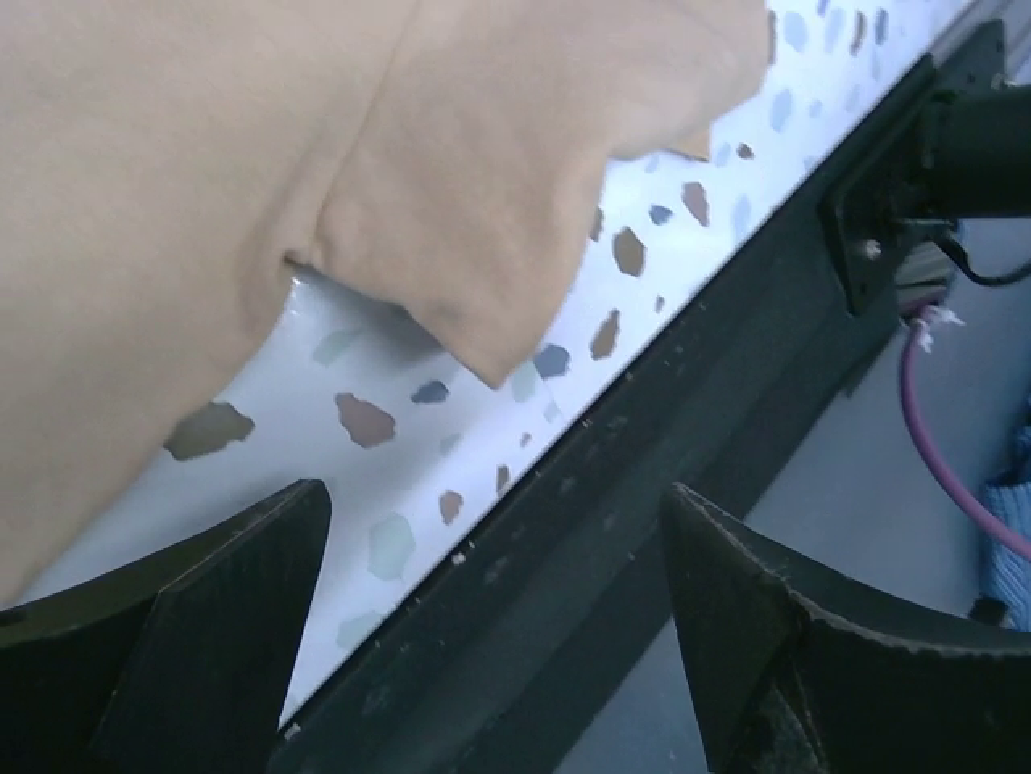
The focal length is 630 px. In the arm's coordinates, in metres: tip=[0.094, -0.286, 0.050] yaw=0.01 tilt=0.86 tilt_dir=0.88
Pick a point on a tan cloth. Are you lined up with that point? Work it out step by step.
Tan cloth: at (413, 149)
Spot straight below the gripper: (405, 449)
Error right in the image ≈ -0.001 m
Error up in the image ≈ 0.081 m
Image right, in the arm's axes = (cos(yaw), sin(yaw)) = (cos(0.01), sin(0.01)) = (1.000, 0.010)
Image up, in the arm's axes = (-sin(yaw), cos(yaw)) = (-0.010, 1.000)
Move = error right * image right + error up * image up = -0.001 * (1.000, 0.010) + 0.081 * (-0.010, 1.000) = (-0.002, 0.081) m
Goal = tip + move = (0.094, -0.286) + (-0.002, 0.081) = (0.092, -0.205) m
Distance to move = sqrt((-0.002)^2 + 0.081^2) = 0.081 m
Lined up (within 0.02 m)? 0.081 >= 0.02, so no
